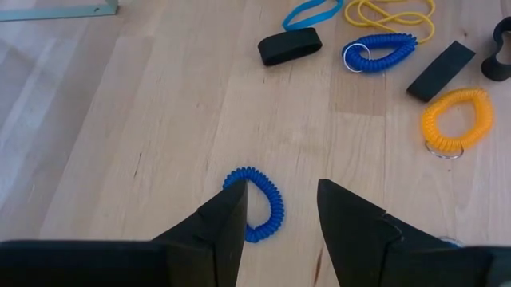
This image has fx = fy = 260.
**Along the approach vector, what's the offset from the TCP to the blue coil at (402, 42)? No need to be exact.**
about 15 centimetres

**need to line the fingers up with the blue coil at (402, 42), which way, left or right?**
right

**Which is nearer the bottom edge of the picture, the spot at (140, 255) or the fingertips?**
the spot at (140, 255)

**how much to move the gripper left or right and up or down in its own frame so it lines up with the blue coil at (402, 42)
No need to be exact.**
right 12 centimetres, up 6 centimetres

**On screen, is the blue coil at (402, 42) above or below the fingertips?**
above

